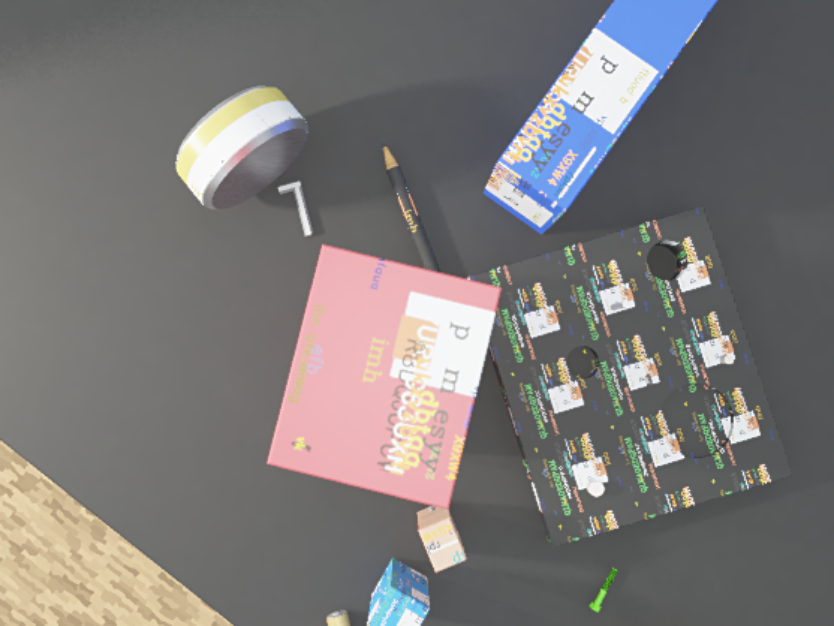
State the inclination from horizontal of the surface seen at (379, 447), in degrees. 0°
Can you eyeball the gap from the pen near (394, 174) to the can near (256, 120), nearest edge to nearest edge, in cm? 5.4cm
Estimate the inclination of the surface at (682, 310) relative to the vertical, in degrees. 90°
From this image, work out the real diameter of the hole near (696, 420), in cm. 4.9cm
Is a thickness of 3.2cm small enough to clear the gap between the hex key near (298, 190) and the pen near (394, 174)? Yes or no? yes
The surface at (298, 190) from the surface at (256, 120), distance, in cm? 8.2cm
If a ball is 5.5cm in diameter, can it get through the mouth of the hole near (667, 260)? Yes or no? no
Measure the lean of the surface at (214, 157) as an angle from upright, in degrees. 66°
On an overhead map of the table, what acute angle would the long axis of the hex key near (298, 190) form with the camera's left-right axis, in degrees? 75°
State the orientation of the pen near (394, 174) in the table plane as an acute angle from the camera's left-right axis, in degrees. 69°
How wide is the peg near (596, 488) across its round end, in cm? 0.9cm
